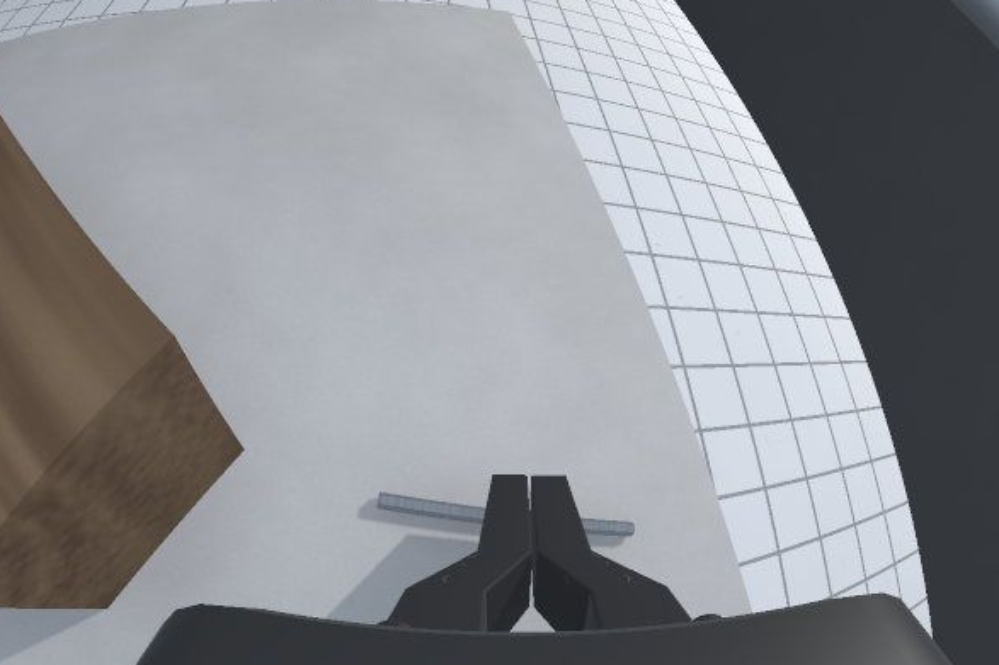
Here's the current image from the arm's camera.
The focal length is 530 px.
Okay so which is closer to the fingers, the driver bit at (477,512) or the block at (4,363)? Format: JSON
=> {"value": "driver bit"}
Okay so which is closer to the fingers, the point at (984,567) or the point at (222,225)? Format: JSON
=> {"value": "point at (222,225)"}
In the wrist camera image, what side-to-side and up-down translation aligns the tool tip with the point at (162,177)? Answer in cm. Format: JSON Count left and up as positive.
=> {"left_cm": 10.9, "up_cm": 7.5}
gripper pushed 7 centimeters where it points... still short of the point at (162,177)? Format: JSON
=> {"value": false}
